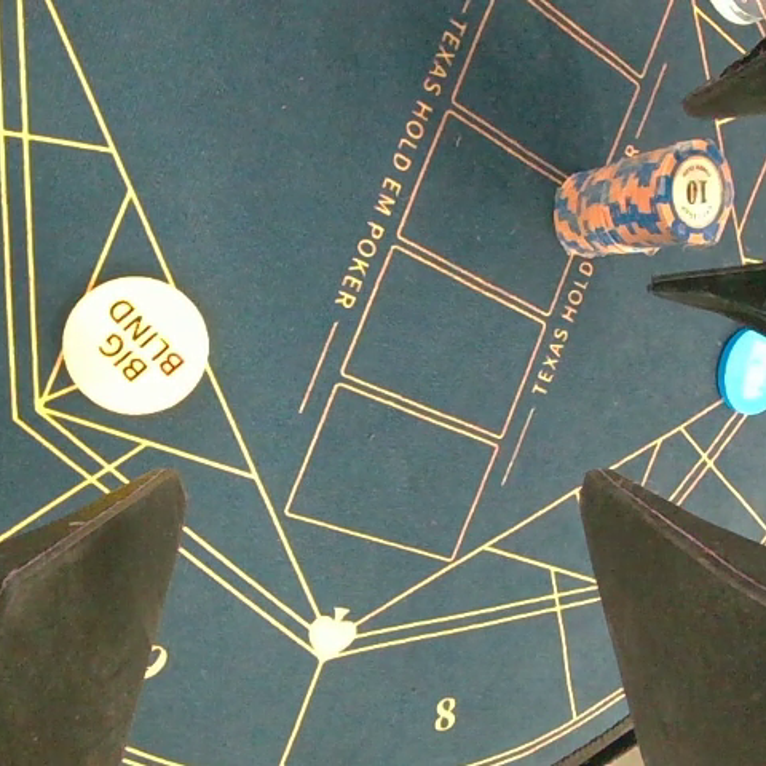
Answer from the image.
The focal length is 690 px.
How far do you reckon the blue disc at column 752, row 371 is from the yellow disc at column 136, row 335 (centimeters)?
32.7 cm
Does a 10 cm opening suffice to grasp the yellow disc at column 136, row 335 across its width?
Yes
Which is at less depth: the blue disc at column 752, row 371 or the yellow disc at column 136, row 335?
The yellow disc
